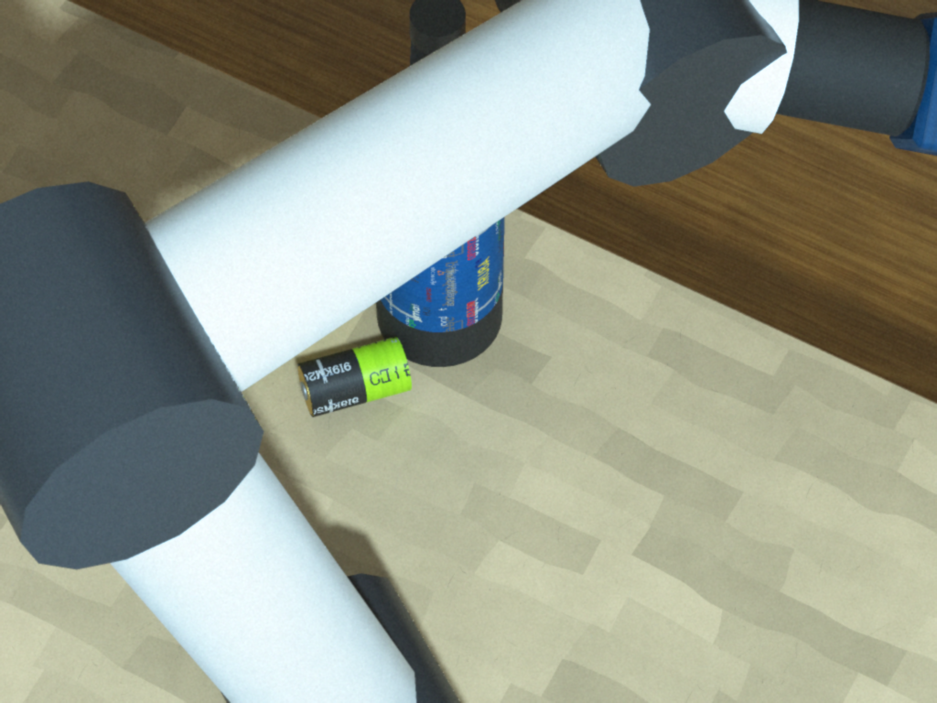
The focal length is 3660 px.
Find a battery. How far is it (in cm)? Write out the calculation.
Pixel: (354, 376)
Opposite edges: (302, 391), (406, 362)
Size in the image = √((406 - 302)² + (391 - 362)²) = 108 px
True size ≈ 6.4 cm
Depth = focal length · true size / size in the image = 3660 · 6.4 / 108 = 216.9 cm
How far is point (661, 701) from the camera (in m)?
2.07
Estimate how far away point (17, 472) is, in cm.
144.1
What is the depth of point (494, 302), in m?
2.15
